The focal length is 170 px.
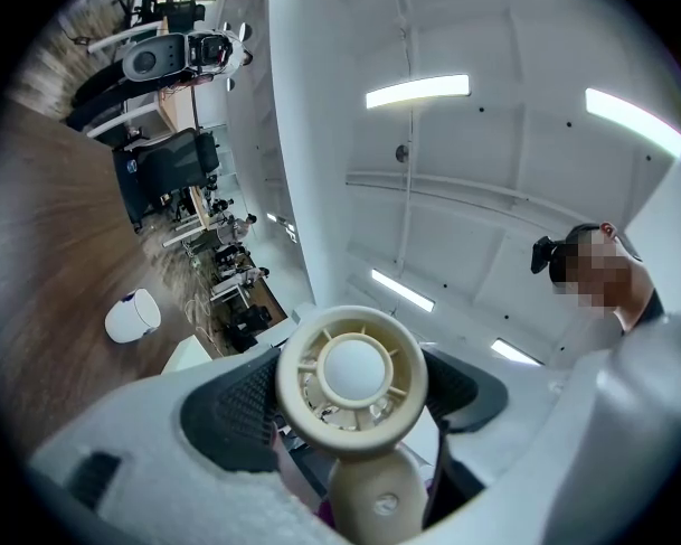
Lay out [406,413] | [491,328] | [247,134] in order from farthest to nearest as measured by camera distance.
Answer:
[247,134] > [491,328] > [406,413]

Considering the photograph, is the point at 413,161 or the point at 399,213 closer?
the point at 413,161

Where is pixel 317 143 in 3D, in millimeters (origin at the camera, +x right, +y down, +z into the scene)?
(-420, -2215, 2455)

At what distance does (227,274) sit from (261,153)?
3.96m

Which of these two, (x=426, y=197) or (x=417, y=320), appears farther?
(x=417, y=320)

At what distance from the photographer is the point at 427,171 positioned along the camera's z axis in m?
2.08

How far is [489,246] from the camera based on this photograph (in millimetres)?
1791

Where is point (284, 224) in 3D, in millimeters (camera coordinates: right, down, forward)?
(-1805, -1541, 5166)

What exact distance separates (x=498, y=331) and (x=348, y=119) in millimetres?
4437

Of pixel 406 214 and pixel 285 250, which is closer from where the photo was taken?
pixel 406 214

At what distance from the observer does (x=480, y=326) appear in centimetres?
212.1

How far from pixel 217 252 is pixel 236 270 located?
1.47 meters

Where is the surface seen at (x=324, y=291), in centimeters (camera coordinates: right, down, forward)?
(-37.8, 46.1, 406.0)

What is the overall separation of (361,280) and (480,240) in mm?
2687

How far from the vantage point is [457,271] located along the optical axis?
2.30m

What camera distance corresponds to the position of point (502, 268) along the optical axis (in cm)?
172.1

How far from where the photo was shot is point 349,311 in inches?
3.43

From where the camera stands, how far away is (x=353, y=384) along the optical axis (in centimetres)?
6.4

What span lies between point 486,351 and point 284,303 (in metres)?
4.42

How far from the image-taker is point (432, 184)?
6.753ft

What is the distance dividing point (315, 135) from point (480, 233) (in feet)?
9.78

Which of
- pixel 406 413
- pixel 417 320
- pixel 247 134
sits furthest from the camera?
pixel 247 134

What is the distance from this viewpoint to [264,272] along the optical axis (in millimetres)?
4072
